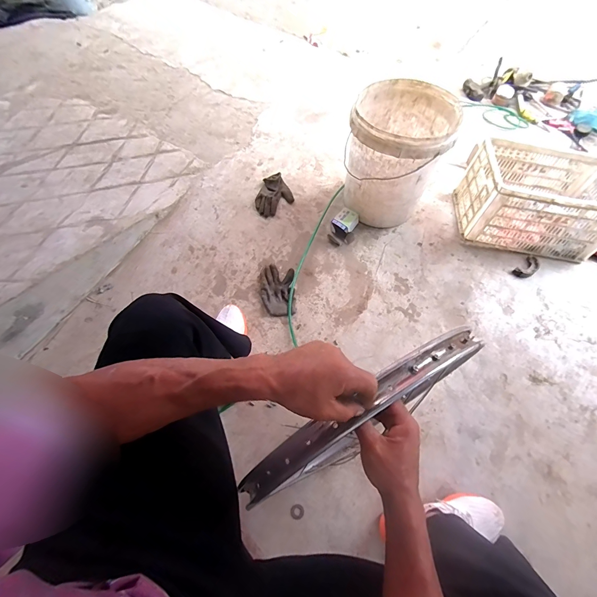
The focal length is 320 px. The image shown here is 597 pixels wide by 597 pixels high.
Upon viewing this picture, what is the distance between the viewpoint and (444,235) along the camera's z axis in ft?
3.744

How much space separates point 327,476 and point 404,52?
2331 mm

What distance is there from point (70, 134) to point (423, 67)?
1.899 metres

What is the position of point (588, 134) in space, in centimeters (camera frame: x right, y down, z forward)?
(144.6, -81.9, 161.4)

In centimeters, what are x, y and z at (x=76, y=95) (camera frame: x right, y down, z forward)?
(-105.4, -96.3, 153.5)

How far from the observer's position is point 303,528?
759mm

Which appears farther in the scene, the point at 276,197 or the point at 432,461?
the point at 276,197

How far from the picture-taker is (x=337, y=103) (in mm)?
1625

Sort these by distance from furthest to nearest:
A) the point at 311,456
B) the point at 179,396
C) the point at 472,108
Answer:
the point at 472,108
the point at 311,456
the point at 179,396

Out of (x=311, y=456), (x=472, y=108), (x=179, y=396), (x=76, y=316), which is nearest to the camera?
(x=179, y=396)

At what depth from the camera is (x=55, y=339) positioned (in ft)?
3.211

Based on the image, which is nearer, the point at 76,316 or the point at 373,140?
the point at 373,140

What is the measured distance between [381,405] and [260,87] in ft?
5.577

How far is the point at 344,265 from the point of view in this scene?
1.097 metres

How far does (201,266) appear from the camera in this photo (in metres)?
1.096

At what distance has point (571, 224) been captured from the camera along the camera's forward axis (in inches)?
39.84

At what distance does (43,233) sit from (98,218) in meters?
0.158

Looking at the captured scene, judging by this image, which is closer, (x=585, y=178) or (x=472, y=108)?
(x=585, y=178)

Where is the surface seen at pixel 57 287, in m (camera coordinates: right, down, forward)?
(-0.676, -0.032, 0.907)

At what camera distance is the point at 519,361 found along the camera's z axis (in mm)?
929

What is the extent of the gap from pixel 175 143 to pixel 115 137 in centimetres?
24.6

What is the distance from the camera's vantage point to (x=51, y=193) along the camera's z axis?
111.8cm

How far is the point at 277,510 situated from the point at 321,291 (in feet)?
1.998
